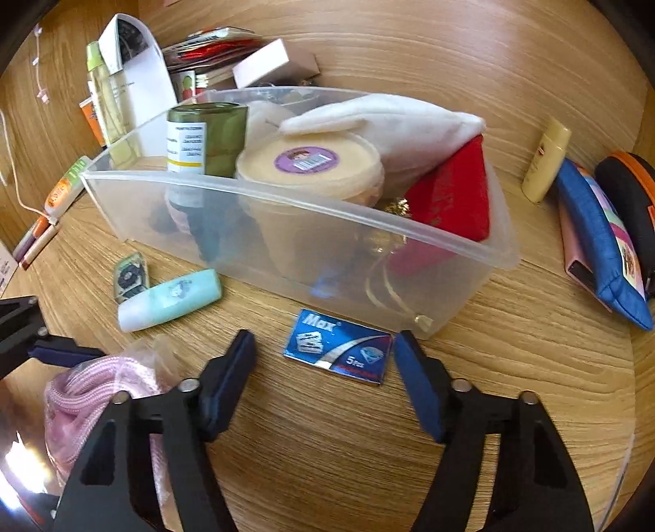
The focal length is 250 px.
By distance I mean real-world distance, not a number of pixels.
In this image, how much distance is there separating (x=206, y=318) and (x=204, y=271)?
0.028 meters

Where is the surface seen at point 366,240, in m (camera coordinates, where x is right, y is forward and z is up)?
(0.014, 0.079, 0.010)

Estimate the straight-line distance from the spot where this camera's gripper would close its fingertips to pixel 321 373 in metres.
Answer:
0.019

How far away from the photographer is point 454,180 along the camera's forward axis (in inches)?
4.30

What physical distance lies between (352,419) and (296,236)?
8.4 cm

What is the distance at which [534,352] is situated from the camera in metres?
0.112

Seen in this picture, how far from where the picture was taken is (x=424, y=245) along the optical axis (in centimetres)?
7.0

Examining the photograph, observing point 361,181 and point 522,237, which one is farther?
point 522,237

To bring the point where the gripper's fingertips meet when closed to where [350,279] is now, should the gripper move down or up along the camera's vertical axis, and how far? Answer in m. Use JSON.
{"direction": "up", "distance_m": 0.034}

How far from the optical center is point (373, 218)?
7.1cm

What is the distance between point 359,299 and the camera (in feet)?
0.372

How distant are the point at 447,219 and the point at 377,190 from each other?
3.5cm

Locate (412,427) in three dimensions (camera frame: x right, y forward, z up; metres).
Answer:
(0.041, 0.096, -0.072)

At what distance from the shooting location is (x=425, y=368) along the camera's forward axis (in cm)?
8.3

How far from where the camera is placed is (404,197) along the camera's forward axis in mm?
154

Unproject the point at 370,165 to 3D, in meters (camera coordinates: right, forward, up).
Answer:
(0.020, 0.101, 0.046)

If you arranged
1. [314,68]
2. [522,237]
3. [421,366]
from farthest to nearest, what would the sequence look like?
1. [314,68]
2. [522,237]
3. [421,366]

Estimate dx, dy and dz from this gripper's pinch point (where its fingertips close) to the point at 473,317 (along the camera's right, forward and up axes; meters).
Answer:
(0.088, 0.001, 0.010)

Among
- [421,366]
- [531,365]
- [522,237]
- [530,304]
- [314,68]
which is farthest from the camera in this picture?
[314,68]

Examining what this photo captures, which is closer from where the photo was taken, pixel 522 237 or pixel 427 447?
pixel 427 447

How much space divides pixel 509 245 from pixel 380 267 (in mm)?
46

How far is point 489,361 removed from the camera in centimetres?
11.3

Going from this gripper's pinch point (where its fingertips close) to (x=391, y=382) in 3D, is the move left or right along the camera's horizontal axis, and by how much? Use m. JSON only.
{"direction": "right", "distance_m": 0.032}

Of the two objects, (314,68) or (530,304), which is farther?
(314,68)

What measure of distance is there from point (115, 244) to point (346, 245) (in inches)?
8.55

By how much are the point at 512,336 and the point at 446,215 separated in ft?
0.295

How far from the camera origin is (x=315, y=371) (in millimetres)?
115
